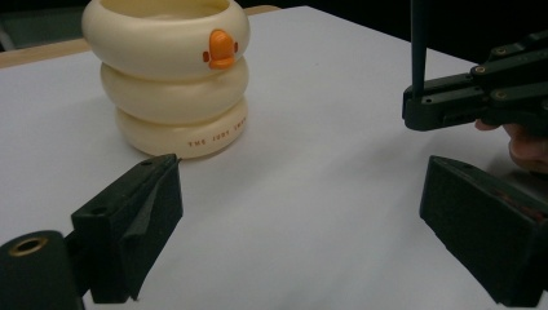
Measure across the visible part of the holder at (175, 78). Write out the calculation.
Physical span: about 9.5 cm
Edges: (101, 79), (247, 79)
Span in the image = 247 - 101 = 146 px
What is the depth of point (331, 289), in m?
0.150
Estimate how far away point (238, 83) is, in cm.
19.2
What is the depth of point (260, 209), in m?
0.185
